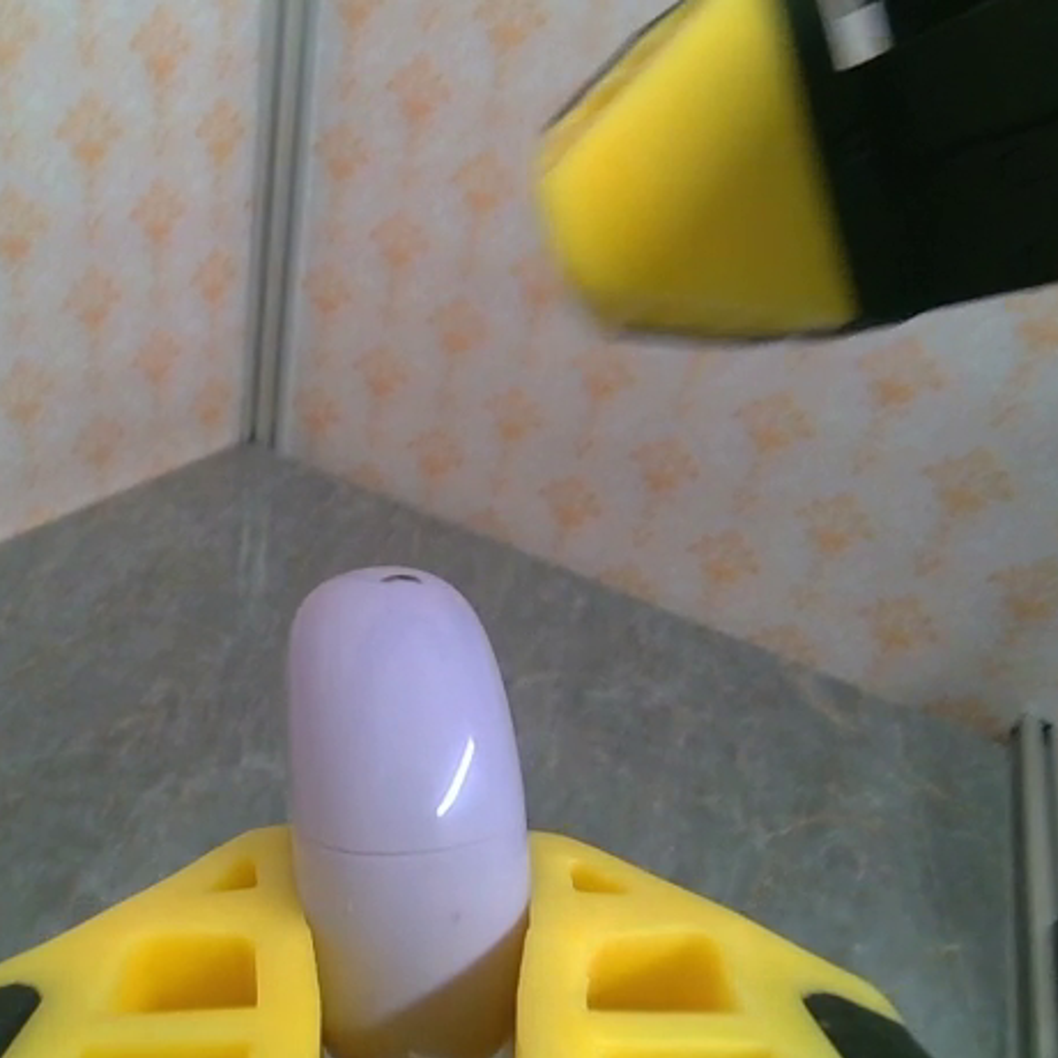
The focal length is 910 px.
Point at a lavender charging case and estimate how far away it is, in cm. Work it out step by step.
Pixel: (401, 794)
Opposite edges: (293, 831), (525, 815)
Size in the image = √((525 - 293)² + (831 - 815)²) = 233 px
Physical size ≈ 1.9 cm
Distance from the camera = focal length × physical size / size in the image = 910 × 1.9 / 233 = 7.4 cm
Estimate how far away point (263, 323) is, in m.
0.89
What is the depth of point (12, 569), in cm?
66.2
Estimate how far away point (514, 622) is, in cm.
69.4
